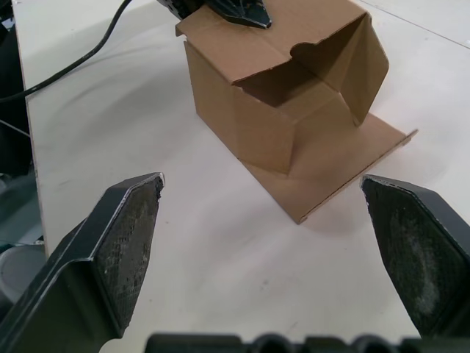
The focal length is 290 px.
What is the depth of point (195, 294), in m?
0.163
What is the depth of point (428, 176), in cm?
17.9
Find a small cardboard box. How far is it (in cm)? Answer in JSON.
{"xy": [296, 113], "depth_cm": 22.9}
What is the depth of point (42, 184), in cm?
23.6
